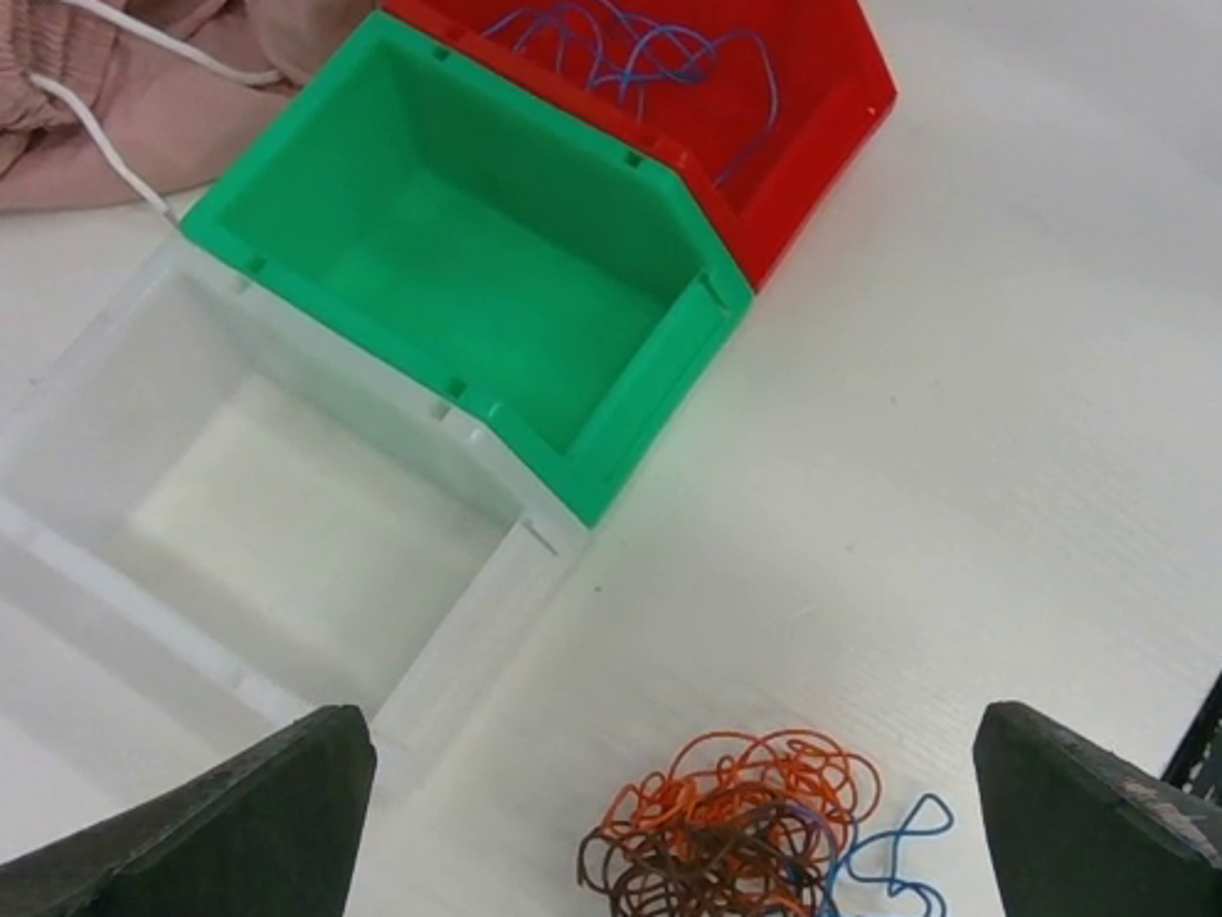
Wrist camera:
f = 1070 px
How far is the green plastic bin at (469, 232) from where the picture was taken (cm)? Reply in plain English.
The green plastic bin at (469, 232) appears at a camera distance of 47.1cm.

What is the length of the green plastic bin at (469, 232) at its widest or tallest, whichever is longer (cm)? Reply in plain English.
Based on the photo, the length of the green plastic bin at (469, 232) is estimated at 18.3cm.

